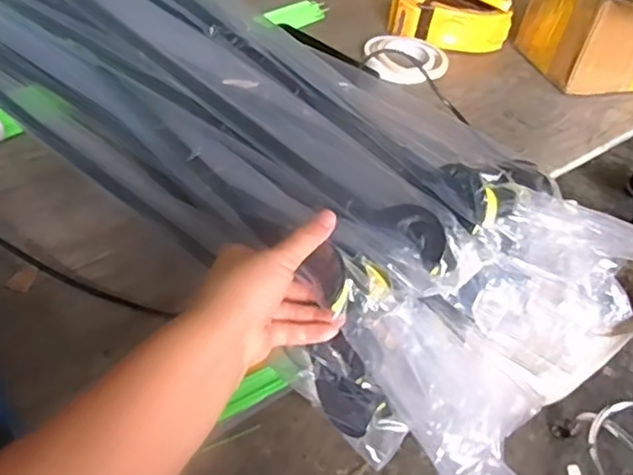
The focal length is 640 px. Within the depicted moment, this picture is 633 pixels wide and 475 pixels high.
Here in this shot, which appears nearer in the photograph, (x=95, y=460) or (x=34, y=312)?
(x=95, y=460)

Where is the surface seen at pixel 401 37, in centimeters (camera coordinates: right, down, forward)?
(11.5, -26.7, 83.6)

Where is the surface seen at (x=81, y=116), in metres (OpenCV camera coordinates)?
(-0.222, -0.115, 0.619)

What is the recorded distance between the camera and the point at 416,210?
1.463 feet

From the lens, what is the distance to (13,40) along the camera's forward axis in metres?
0.664

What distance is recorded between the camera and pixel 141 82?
0.608 m

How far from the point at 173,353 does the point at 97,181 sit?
29.8 cm

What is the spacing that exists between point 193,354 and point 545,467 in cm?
112.1

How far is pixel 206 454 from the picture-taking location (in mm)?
1177

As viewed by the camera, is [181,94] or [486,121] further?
[486,121]

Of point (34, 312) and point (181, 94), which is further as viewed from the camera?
point (181, 94)

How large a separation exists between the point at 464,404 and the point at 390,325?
0.222 ft

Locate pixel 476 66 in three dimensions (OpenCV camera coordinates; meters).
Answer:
(0.218, -0.234, 0.849)

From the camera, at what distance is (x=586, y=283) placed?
530 mm

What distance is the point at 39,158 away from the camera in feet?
2.023

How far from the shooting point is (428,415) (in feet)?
1.284

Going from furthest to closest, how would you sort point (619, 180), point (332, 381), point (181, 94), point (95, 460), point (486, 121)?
point (619, 180)
point (486, 121)
point (181, 94)
point (332, 381)
point (95, 460)

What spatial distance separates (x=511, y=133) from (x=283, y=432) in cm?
78.4

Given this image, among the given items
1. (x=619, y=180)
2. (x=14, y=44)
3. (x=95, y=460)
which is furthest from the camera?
(x=619, y=180)

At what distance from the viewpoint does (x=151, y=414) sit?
1.119ft

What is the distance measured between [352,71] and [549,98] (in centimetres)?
30.3

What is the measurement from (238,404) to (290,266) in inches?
28.91

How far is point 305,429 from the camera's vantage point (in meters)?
1.267
